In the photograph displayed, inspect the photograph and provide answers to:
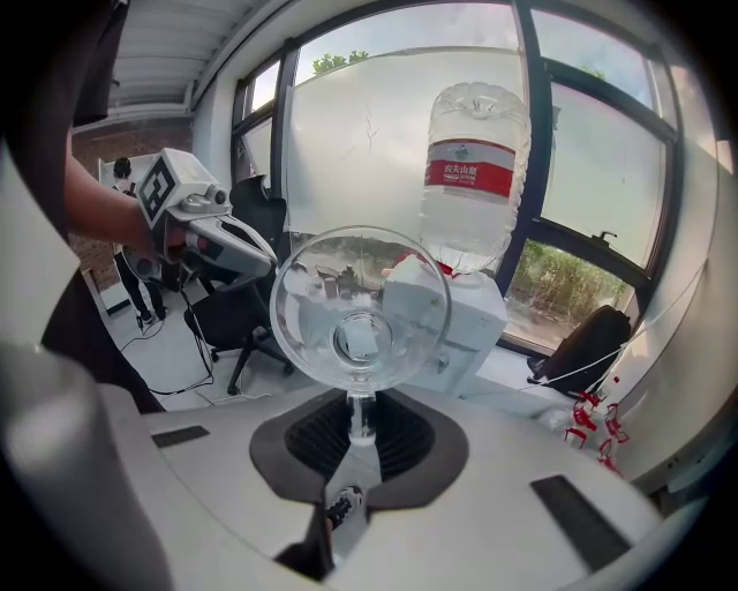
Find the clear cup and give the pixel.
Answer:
(360,308)

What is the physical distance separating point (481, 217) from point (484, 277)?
24.5 cm

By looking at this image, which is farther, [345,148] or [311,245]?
[345,148]

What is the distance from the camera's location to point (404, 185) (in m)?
0.909

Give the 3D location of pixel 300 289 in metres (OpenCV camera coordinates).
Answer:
(-0.039, -0.003, 0.096)

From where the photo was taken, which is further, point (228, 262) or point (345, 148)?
point (345, 148)

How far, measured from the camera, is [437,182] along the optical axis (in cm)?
32.9

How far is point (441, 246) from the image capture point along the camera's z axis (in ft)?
1.274

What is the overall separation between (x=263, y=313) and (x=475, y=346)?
937 millimetres

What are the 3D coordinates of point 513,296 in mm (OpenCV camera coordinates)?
(843, 13, 844)

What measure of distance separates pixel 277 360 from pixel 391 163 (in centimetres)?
150.6

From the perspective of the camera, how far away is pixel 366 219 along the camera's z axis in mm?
1115

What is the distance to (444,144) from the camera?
0.925 feet

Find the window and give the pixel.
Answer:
(379, 126)

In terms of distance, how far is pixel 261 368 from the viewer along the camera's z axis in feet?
3.438

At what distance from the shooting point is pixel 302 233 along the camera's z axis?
1.459 metres

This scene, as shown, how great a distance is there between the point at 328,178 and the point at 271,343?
1.329 metres

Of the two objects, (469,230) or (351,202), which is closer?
(469,230)

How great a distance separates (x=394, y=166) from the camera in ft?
2.896
